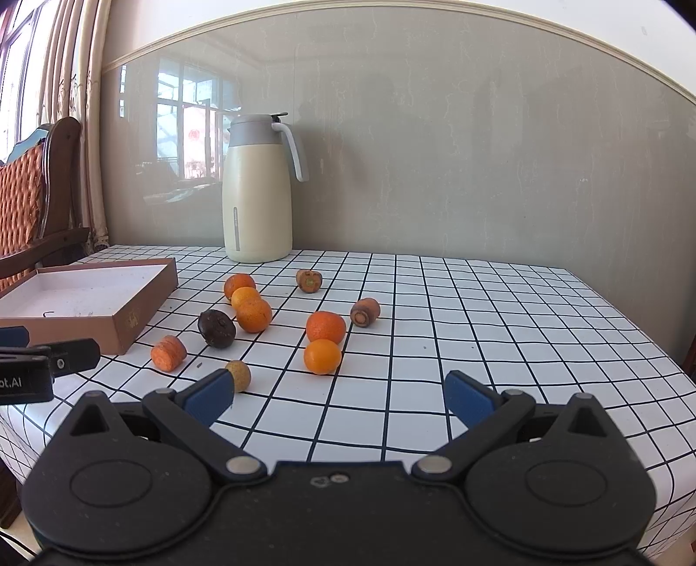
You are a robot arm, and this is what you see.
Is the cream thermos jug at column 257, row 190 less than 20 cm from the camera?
No.
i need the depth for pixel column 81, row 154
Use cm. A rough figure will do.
That's 64 cm.
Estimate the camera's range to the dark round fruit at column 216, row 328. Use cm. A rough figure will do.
I'd estimate 31 cm.
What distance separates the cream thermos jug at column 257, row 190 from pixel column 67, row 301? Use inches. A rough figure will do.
Best guess: 15 in.
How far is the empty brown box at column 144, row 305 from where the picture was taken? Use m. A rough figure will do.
0.35 m, roughly.
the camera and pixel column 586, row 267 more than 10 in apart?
Yes.
